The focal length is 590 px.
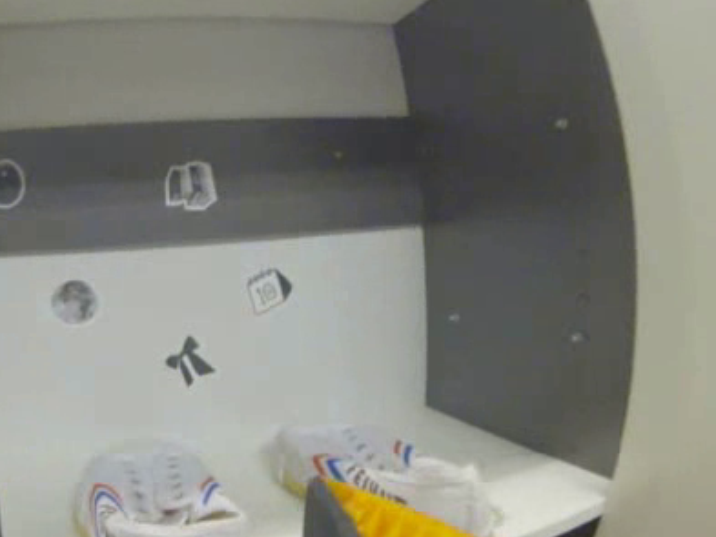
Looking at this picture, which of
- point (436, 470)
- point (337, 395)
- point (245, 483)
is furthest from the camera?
point (337, 395)

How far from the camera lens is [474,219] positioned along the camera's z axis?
54.8cm

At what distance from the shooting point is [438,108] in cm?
57.8

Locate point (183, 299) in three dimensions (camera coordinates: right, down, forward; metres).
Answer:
(-0.166, 0.035, 0.540)

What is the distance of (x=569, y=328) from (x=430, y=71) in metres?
0.322

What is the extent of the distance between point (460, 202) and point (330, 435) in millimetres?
274

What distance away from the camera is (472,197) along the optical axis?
21.53 inches

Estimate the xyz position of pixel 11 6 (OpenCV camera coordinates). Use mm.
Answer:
(-298, -273, 408)

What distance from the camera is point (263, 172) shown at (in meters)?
0.570

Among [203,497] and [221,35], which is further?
[221,35]

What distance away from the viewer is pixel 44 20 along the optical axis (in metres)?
0.457

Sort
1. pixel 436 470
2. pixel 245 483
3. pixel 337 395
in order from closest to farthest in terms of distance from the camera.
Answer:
pixel 436 470 → pixel 245 483 → pixel 337 395

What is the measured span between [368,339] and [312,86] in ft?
1.022

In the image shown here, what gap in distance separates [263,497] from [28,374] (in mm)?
258

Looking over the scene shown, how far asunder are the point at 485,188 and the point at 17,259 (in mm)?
438

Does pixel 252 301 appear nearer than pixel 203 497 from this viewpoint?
No

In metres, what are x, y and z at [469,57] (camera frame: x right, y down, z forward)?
(0.117, -0.215, 0.513)

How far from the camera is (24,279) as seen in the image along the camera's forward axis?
468mm

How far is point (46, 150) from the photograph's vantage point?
47.0cm

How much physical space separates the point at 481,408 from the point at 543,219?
0.216 metres

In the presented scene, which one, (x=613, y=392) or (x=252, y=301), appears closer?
(x=613, y=392)

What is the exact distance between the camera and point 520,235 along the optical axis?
48.9 centimetres

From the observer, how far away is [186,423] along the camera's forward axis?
548 millimetres
